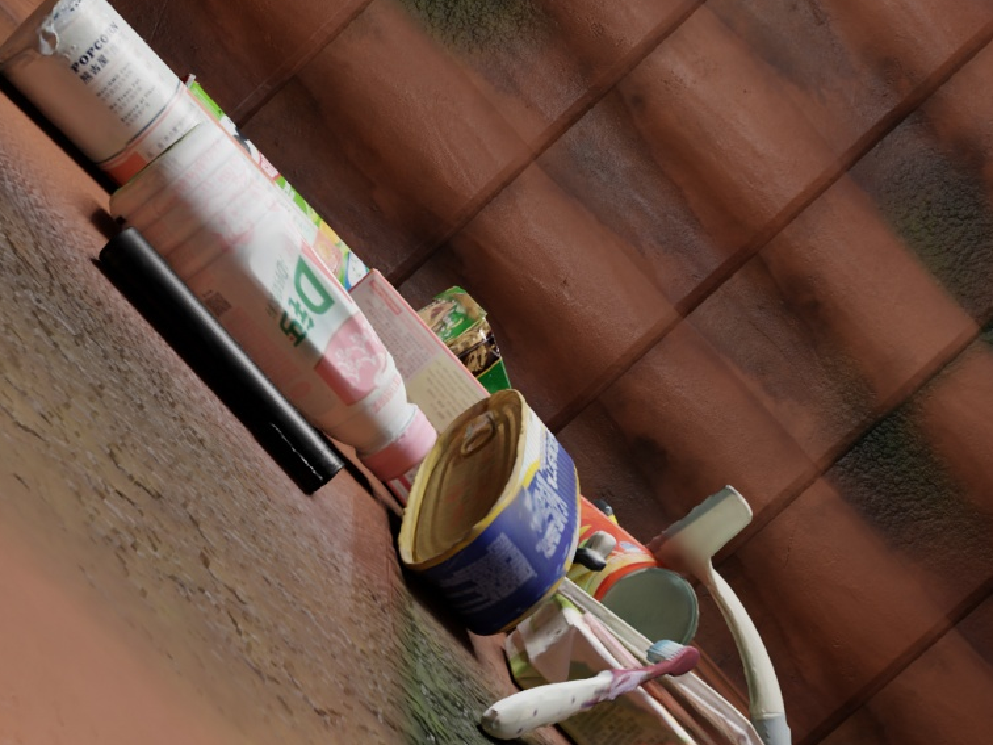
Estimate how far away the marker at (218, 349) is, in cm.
49.0
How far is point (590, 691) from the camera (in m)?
0.49
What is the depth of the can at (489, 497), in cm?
57.5
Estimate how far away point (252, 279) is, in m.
0.56
